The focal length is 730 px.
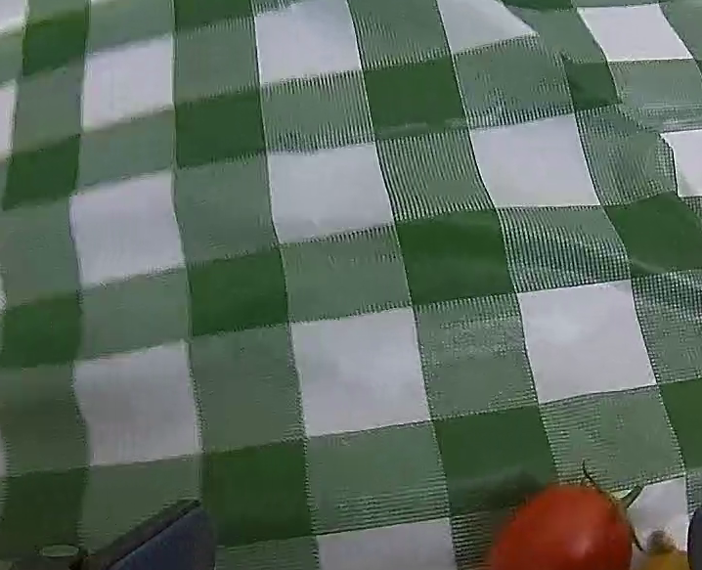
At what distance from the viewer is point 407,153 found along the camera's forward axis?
21.1cm

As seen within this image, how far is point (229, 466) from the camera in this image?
0.178 meters

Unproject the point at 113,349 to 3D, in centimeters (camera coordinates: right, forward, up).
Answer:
(-6.6, 19.4, -1.7)

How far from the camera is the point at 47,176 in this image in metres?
0.220

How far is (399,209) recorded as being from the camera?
20.4 centimetres

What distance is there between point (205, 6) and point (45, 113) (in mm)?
66

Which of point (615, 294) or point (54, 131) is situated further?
point (54, 131)

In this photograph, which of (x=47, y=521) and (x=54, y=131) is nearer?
(x=47, y=521)

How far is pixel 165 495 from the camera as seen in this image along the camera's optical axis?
17.6 cm

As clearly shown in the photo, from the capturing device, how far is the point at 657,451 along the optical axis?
0.169m

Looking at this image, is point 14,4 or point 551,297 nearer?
point 551,297

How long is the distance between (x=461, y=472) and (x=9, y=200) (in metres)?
0.164

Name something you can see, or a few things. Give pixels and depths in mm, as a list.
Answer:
- red tomato (559, 550): 142 mm

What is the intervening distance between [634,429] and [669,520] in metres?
0.025

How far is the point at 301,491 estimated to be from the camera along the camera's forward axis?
173 mm

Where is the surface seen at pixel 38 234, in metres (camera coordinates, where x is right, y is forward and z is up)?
(-0.098, 0.212, 0.017)

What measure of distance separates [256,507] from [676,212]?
144 mm

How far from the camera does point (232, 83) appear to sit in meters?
0.225
